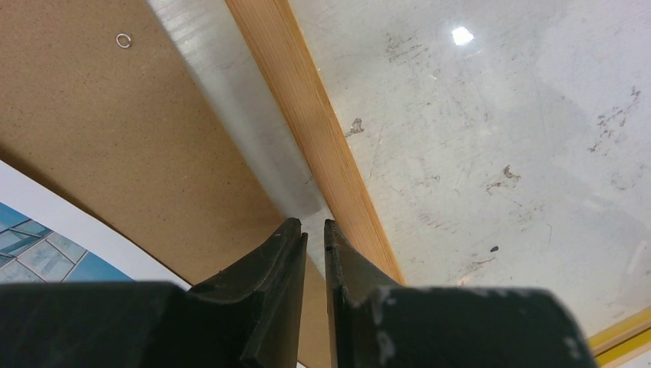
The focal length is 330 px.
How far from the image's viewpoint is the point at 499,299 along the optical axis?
1.28 inches

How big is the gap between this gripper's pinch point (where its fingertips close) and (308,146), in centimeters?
3.6

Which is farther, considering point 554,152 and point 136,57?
point 554,152

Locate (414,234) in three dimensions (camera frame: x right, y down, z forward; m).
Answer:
(0.051, 0.025, 0.184)

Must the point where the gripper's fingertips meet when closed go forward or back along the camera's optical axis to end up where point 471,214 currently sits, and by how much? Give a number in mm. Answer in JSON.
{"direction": "forward", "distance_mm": 39}

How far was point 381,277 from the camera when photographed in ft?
0.272

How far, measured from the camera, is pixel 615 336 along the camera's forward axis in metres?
0.289

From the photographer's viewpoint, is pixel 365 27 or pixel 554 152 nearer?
pixel 365 27

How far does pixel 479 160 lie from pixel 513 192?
0.035m

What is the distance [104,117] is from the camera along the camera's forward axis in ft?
0.391

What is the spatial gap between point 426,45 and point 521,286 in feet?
0.599

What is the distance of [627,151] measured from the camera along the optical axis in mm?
195

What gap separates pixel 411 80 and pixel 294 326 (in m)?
0.112

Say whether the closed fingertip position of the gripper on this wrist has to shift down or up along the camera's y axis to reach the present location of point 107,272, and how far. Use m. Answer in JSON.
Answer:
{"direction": "down", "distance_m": 0.021}

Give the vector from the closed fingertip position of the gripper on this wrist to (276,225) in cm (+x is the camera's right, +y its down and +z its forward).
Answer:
(-1.7, 0.1, 0.8)

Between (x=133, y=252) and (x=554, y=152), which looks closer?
(x=133, y=252)

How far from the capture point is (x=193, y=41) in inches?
4.57

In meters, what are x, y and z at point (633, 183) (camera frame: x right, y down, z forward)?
(0.197, -0.003, 0.209)

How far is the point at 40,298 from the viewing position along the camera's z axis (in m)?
0.033

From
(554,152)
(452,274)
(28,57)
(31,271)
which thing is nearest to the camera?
(28,57)

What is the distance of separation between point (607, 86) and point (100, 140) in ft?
0.783

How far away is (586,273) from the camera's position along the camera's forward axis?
24.0 centimetres

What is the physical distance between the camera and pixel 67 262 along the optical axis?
13.9 cm

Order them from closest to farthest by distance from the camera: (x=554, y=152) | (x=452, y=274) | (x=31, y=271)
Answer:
(x=31, y=271) → (x=554, y=152) → (x=452, y=274)

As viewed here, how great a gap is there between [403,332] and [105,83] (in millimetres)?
128

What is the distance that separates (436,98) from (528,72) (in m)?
0.048

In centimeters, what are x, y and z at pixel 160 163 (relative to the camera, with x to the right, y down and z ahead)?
(-6.5, -1.0, 13.1)
